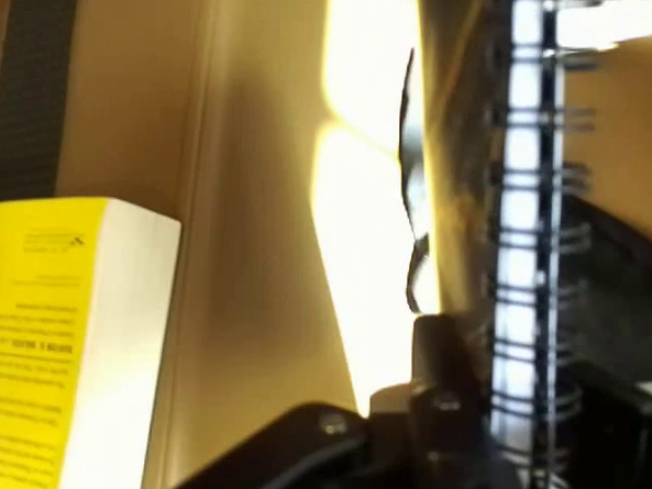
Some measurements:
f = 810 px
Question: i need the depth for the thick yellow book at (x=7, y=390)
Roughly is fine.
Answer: 13 in

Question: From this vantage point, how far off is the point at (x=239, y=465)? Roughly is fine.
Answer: 4 in

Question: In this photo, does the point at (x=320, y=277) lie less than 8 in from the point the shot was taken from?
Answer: no

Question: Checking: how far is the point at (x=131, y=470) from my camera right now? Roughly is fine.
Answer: 13 in

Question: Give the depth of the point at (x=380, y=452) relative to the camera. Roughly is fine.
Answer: 5 in

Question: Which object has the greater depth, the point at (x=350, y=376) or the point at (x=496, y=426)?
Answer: the point at (x=350, y=376)

